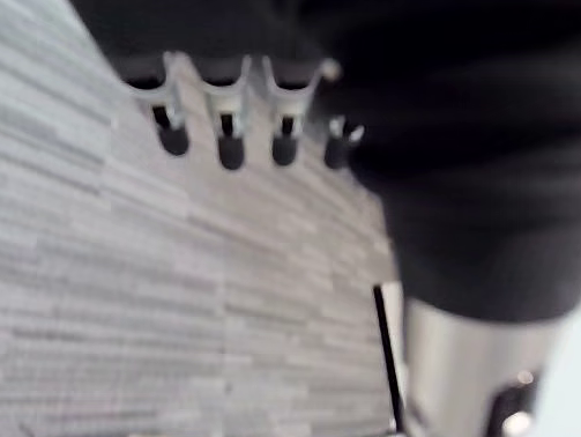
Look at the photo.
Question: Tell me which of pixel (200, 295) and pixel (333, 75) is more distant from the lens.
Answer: pixel (200, 295)

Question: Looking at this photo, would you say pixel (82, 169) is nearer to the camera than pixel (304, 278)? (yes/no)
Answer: yes

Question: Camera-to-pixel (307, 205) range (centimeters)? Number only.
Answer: 148

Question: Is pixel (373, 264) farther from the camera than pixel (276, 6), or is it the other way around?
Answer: pixel (373, 264)

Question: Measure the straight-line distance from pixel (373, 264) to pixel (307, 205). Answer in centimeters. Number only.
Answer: 57

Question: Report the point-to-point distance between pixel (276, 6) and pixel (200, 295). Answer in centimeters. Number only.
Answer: 88

